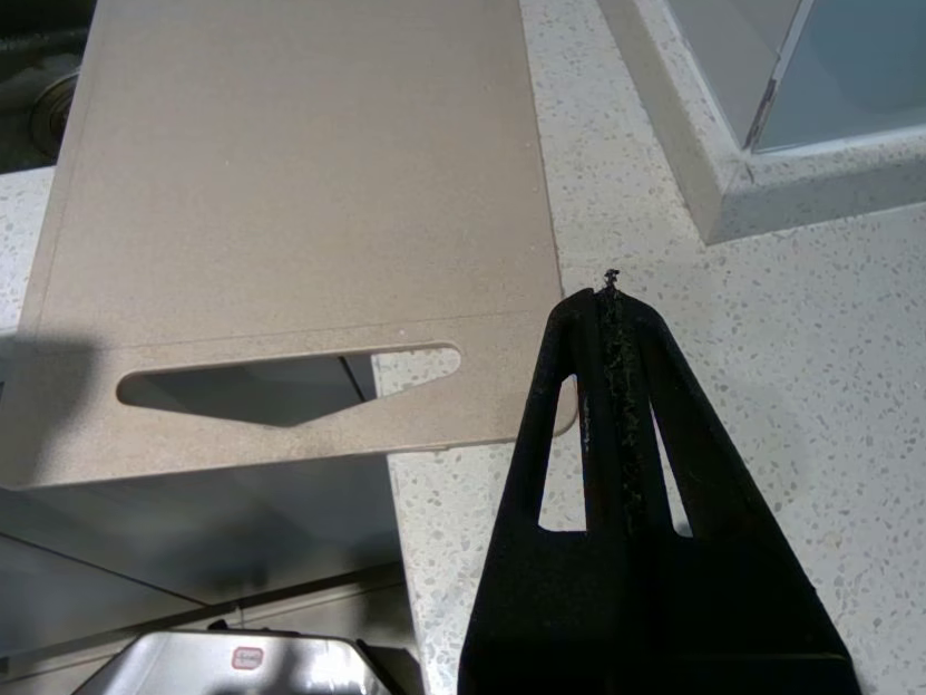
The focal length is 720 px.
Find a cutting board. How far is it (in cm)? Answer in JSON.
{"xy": [296, 210], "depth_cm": 35.7}
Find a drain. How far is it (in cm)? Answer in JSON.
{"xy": [45, 106], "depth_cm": 66.2}
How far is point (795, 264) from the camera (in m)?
0.35
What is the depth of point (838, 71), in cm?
29.0
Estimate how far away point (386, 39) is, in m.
0.41
